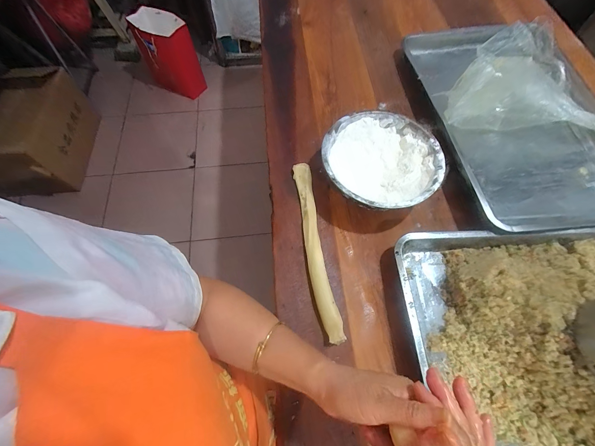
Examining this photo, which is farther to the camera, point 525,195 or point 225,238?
point 225,238

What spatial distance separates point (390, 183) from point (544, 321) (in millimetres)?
315

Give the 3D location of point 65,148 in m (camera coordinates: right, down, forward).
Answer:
(-1.142, -0.366, 1.298)

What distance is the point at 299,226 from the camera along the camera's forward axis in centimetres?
51.1

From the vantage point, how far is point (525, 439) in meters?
0.370

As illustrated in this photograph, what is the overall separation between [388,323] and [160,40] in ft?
5.425

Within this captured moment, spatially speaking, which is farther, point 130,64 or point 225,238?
point 130,64

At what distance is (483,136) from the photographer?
0.617 m

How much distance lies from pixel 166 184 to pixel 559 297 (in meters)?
1.570

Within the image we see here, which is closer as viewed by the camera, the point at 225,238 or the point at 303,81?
the point at 303,81

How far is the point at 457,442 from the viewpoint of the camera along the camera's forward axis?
190 millimetres

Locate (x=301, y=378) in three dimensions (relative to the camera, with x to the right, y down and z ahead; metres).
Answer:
(0.005, 0.169, 0.286)

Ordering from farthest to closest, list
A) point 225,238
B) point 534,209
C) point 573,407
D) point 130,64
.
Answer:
point 130,64 → point 225,238 → point 534,209 → point 573,407

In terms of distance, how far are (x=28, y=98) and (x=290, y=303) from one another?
1642 millimetres

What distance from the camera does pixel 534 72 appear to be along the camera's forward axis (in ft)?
1.948

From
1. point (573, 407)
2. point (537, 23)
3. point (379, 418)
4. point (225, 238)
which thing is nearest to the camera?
point (379, 418)

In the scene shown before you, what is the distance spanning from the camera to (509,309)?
394mm

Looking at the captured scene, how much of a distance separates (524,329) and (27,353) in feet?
1.795

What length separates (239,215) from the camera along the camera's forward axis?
1272 millimetres

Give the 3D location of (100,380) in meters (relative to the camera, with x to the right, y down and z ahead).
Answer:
(-0.118, 0.094, 0.157)

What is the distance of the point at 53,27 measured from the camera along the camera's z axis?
137.1 cm

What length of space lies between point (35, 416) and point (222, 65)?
201.4 centimetres

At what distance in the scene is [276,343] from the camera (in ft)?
1.029
